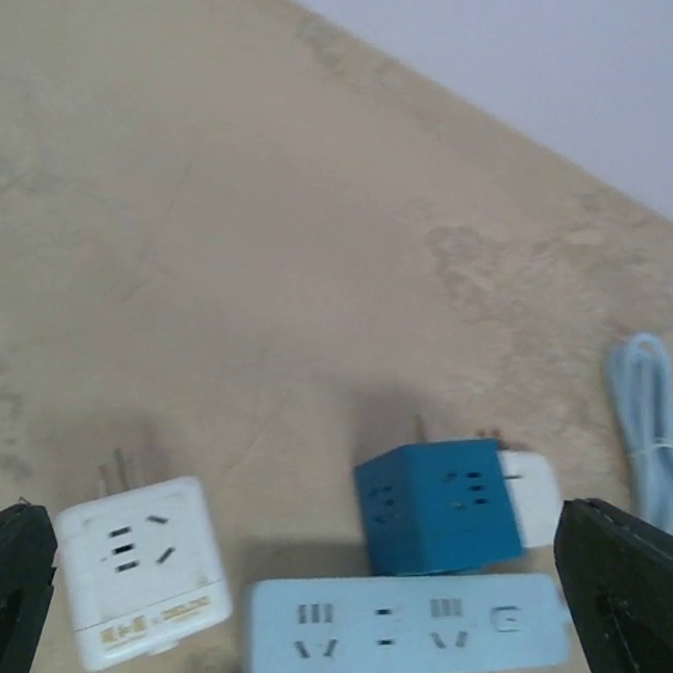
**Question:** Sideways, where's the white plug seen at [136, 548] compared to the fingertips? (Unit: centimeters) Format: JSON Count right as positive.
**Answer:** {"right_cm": -6.2}

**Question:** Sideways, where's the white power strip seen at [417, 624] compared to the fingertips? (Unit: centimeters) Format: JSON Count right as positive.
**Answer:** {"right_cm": 5.6}

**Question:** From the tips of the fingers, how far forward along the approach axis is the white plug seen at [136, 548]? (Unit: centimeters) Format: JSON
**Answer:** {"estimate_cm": 7.9}

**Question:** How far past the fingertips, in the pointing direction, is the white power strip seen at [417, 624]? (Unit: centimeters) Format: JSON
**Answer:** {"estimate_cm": 10.6}

